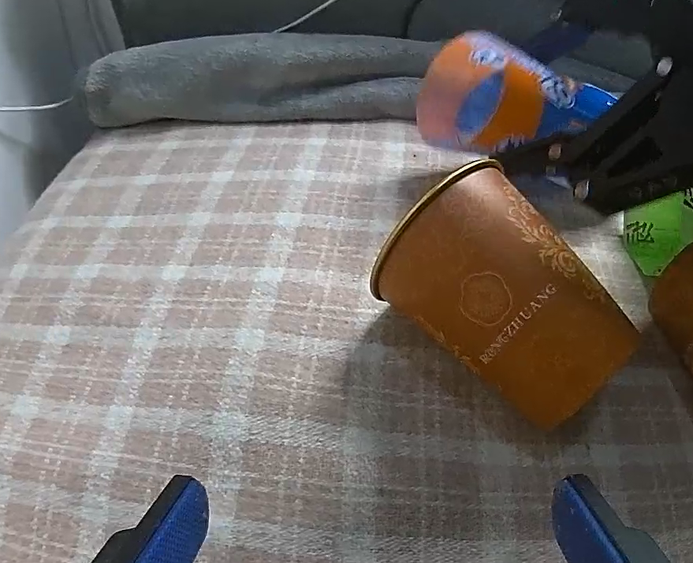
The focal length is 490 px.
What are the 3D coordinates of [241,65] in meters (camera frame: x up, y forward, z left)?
(0.143, 0.291, 0.069)

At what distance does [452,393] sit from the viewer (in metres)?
0.180

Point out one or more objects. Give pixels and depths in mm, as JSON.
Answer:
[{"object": "grey rolled blanket", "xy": [249, 76], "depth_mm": 296}, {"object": "plaid cloth", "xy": [202, 313], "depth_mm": 205}]

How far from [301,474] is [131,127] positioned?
0.918 ft

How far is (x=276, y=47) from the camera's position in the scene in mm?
292

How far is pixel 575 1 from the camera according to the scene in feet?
0.412

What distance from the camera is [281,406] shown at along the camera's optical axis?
174mm

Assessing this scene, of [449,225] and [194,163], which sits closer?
[449,225]

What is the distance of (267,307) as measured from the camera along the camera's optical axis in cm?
20.7

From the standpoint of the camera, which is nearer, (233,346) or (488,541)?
(488,541)

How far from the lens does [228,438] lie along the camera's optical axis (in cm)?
16.6

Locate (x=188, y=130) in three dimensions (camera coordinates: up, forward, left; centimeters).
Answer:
(10.5, 31.0, 10.8)

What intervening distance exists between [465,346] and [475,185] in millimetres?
55

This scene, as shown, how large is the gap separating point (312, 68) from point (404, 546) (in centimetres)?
27.6

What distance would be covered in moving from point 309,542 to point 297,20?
1.068 ft

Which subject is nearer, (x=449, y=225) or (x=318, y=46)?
(x=449, y=225)

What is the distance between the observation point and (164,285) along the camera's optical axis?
0.217 m

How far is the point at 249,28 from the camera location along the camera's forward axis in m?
0.324
